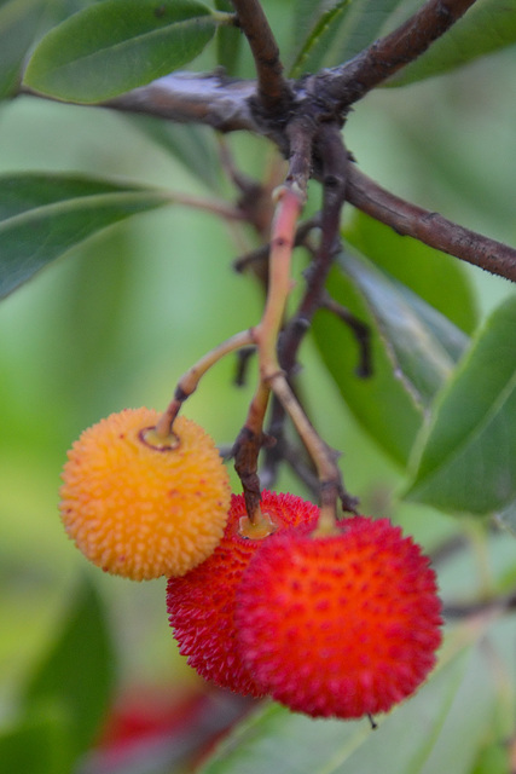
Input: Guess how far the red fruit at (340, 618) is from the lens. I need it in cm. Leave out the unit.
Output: 14.8
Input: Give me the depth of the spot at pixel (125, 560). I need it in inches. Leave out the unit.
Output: 6.1
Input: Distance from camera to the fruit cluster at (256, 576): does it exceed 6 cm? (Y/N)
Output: Y
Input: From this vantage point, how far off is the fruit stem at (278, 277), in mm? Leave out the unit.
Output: 145
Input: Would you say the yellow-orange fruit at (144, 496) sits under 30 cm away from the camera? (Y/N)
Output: Y
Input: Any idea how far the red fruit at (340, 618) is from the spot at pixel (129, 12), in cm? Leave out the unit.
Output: 7.5
